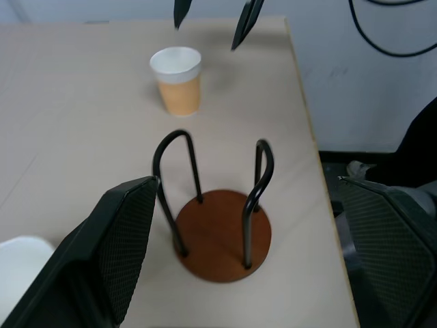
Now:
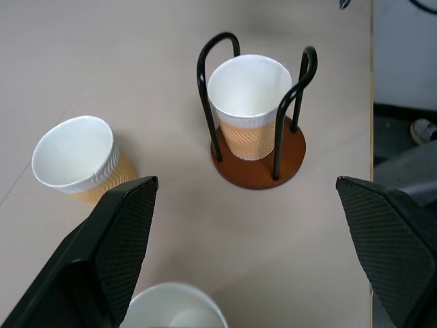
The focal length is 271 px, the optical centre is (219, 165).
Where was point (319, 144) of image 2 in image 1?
[283, 220]
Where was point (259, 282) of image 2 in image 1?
out of view
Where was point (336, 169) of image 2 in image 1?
[306, 244]
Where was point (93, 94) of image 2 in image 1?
[31, 190]
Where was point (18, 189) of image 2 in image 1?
out of view
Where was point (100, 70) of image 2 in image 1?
[37, 161]
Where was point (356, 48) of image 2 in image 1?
[296, 120]
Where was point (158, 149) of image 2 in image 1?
hidden
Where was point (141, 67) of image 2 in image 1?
[85, 155]
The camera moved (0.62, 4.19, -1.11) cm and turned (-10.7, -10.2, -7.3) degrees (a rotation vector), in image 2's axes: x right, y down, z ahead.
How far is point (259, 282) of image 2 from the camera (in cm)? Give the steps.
Match in image 1: out of view, so can't triangulate
Depth by eye ≈ 24.3 cm
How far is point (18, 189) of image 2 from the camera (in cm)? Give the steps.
Match in image 1: out of view, so can't triangulate
Depth by eye ≈ 33.5 cm
